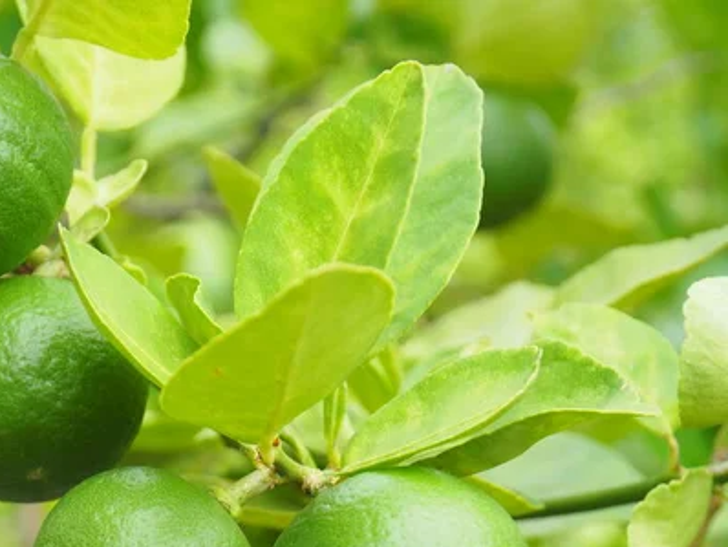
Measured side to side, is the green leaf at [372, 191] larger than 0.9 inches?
yes
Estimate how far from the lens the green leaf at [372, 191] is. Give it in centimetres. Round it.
27
